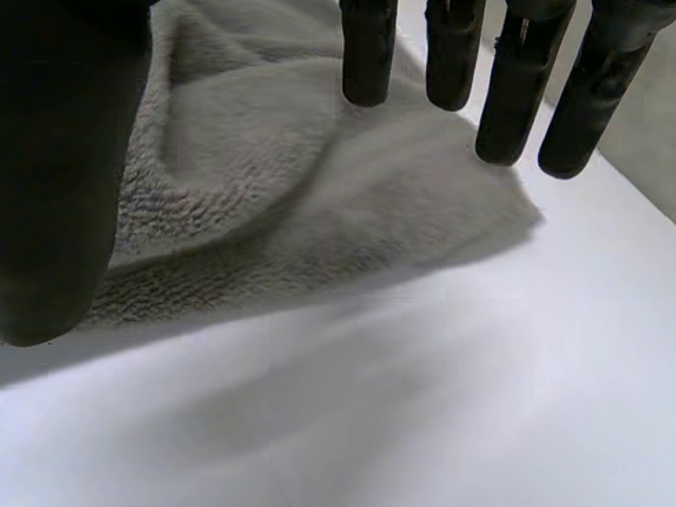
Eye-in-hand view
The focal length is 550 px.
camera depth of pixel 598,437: 335 mm
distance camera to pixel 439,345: 337 mm
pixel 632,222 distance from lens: 526 mm
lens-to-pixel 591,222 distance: 495 mm
